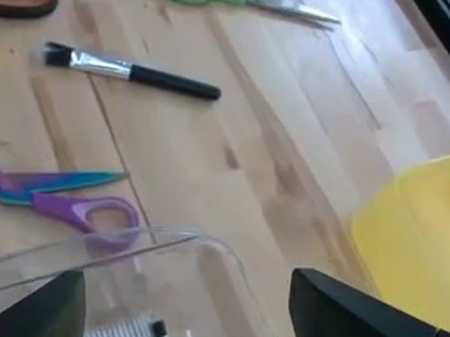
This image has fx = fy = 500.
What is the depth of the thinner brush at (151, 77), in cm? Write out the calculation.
Real size: about 14.1 cm
Opposite edges: (41, 51), (220, 94)
Size in the image = sqrt((220 - 41)^2 + (94 - 51)^2) = 184 px
Depth = focal length * real size / size in the image = 500 * 14.1 / 184 = 38.3 cm
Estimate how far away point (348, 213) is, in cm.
38.0
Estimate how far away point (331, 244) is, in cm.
36.7
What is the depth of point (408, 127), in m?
0.43
